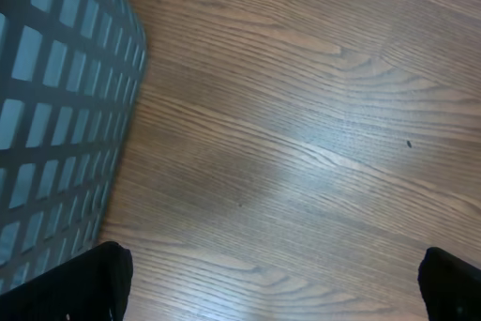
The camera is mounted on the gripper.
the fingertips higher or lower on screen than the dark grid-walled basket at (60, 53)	Lower
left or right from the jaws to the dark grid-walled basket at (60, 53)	Left
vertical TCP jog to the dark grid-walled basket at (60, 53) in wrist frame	4.6 cm up
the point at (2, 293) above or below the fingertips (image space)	Below
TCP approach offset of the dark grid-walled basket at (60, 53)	11.9 cm
